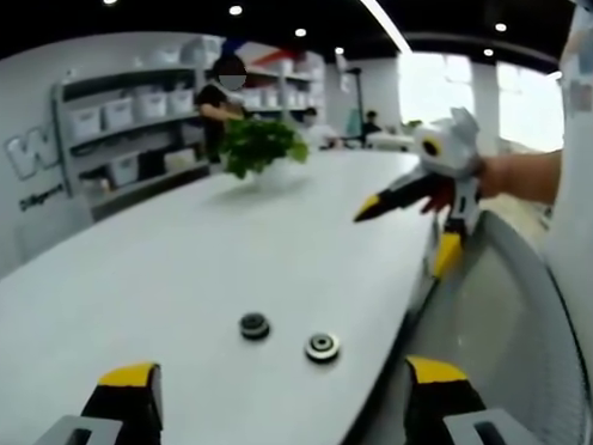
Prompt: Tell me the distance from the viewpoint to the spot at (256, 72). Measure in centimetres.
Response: The camera is 284.7 centimetres from the spot at (256, 72).

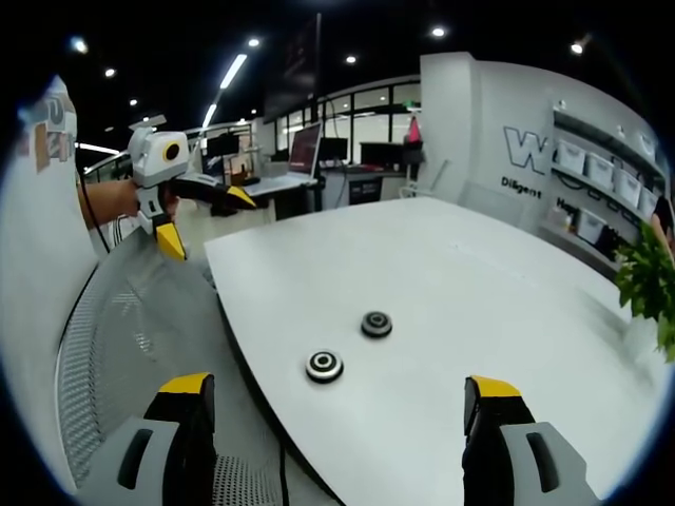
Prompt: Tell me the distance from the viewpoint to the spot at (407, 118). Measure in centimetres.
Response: The camera is 272.0 centimetres from the spot at (407, 118).

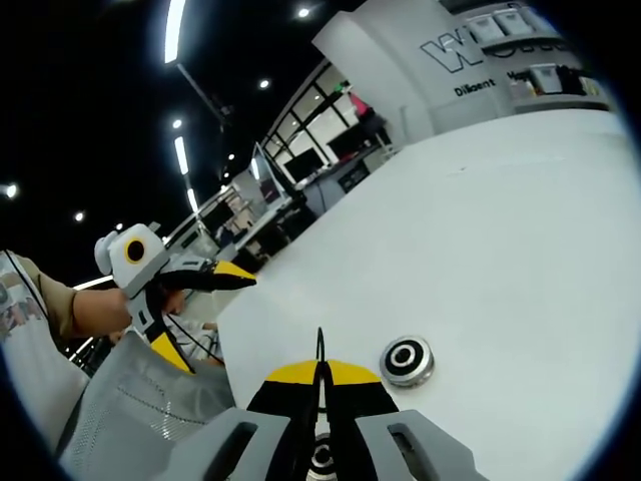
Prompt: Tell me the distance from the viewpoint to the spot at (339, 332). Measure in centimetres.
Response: The camera is 23.2 centimetres from the spot at (339, 332).

